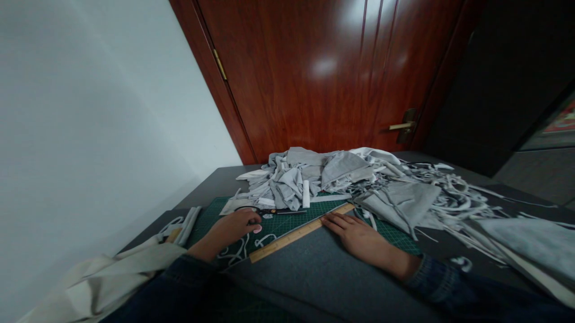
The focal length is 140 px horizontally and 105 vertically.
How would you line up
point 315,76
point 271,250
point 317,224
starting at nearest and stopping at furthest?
point 271,250, point 317,224, point 315,76

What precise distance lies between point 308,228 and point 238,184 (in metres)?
0.397

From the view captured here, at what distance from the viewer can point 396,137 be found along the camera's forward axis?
2.549 ft

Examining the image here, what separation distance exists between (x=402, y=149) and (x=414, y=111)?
25.9cm

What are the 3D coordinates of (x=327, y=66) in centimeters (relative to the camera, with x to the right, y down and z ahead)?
(14.4, -53.8, 59.5)

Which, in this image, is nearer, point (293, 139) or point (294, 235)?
point (294, 235)

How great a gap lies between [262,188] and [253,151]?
0.369 m

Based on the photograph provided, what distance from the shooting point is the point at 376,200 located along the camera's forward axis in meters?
0.389

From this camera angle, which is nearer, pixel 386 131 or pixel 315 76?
pixel 315 76

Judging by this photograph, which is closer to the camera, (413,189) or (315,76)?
(413,189)

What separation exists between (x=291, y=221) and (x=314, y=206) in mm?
94

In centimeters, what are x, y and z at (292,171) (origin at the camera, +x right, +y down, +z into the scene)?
(-0.2, 4.9, 54.3)

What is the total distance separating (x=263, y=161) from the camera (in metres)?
0.867

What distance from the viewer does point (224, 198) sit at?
1.737ft

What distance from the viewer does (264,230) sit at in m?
0.388

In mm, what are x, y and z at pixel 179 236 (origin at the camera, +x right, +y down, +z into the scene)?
(-309, 270, 385)

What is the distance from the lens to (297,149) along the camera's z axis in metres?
0.689

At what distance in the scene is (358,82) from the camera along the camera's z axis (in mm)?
632

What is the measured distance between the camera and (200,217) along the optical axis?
1.487 ft

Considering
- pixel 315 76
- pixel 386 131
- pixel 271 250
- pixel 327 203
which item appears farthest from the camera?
pixel 386 131

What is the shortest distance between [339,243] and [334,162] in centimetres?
32.7

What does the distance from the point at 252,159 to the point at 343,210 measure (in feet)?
2.017

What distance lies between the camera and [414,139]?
0.758 m
